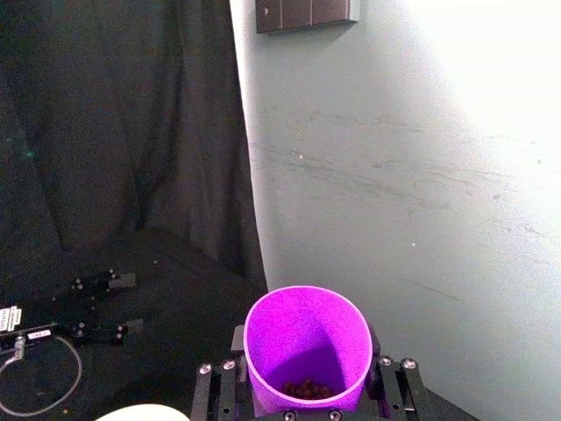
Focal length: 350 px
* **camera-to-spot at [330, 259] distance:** 905 mm
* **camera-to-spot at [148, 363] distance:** 495 mm
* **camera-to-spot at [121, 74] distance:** 773 mm
